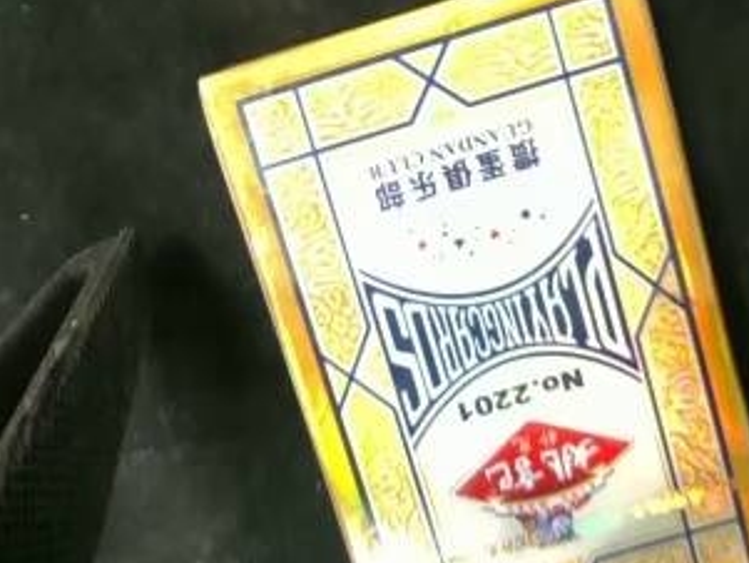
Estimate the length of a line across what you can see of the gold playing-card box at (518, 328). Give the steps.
True size ≈ 6.0 cm
Edges: (299, 397), (708, 269)
Apparent size = √((708 − 299)² + (397 − 269)²) = 429 px
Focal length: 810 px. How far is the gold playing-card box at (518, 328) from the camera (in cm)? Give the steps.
Distance from the camera = focal length × true size ÷ apparent size = 810 × 6.0 ÷ 429 = 11.3 cm
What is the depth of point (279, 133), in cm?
11.0
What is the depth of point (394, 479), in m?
0.115
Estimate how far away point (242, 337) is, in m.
0.131
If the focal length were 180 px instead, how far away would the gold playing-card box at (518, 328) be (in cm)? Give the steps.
Distance from the camera = focal length × true size ÷ apparent size = 180 × 6.0 ÷ 429 = 2.5 cm
